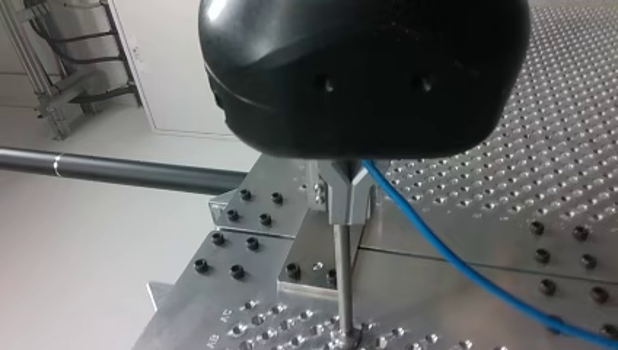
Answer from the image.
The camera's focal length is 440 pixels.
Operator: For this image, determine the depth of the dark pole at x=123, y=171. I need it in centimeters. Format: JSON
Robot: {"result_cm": 50.8}
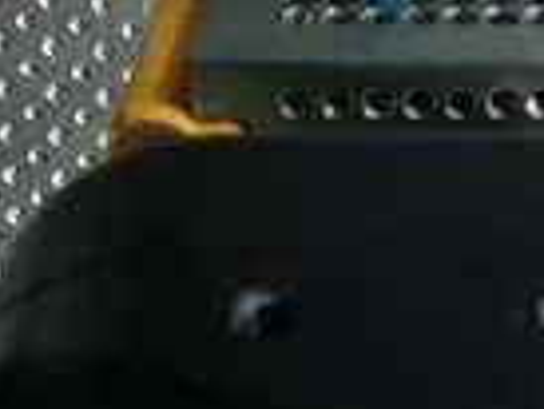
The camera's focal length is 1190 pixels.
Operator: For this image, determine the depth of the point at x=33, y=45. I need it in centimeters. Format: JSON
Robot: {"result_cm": 47.4}
